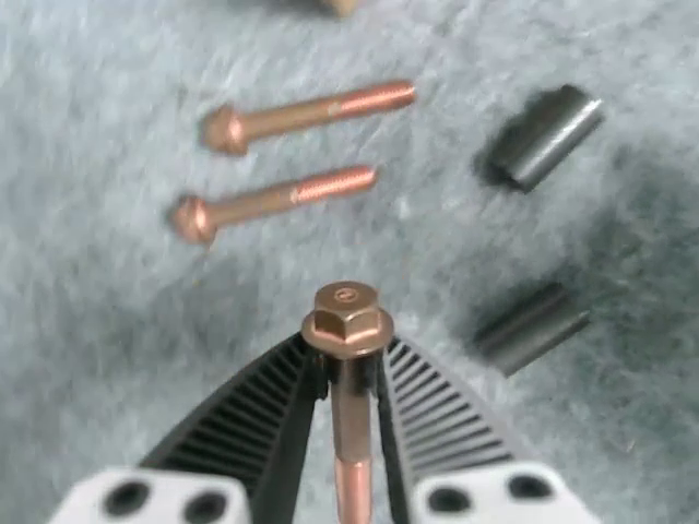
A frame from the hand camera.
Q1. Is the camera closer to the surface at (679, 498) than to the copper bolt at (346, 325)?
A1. No.

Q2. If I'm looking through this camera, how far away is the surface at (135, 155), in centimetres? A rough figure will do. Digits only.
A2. 19

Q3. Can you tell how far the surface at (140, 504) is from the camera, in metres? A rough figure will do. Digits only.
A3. 0.07

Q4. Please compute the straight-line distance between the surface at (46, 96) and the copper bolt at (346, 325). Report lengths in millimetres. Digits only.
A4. 170

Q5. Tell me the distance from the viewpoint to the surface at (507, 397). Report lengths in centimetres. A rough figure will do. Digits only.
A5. 18

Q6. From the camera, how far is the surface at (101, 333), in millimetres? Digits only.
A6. 199

